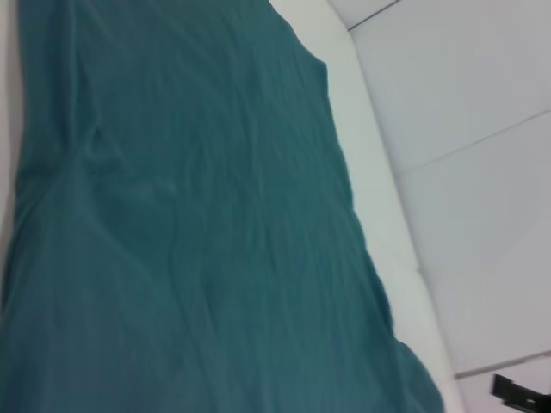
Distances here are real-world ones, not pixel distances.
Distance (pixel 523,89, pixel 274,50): 51 cm
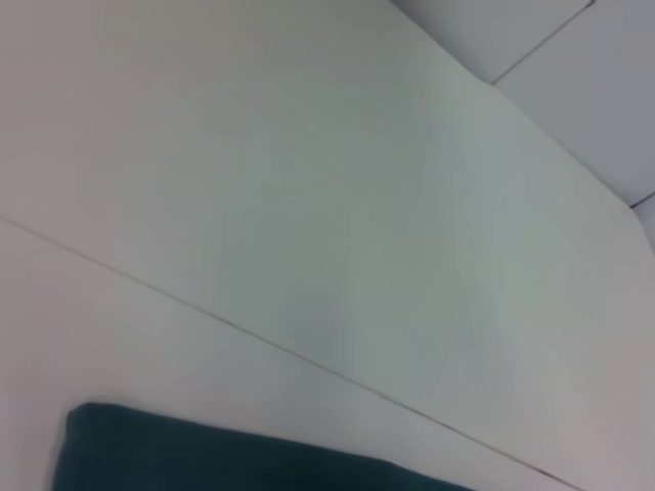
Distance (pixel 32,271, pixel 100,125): 11 cm
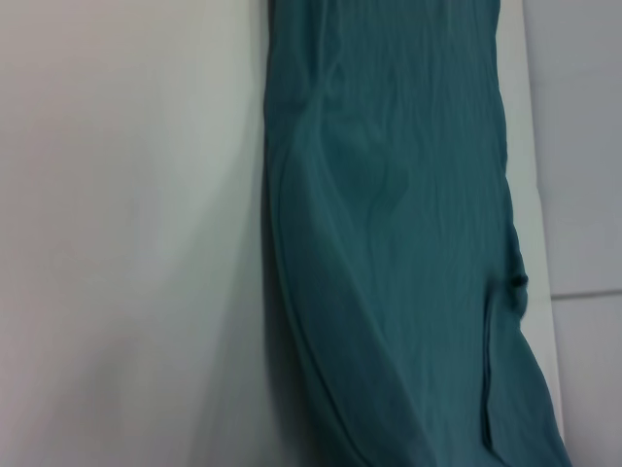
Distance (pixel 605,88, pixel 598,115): 5 cm
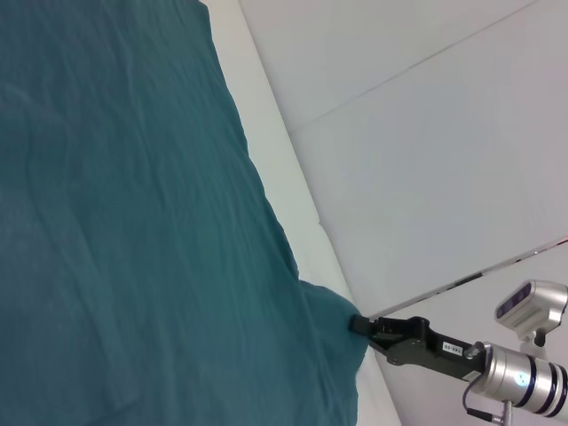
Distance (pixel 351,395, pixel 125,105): 38 cm
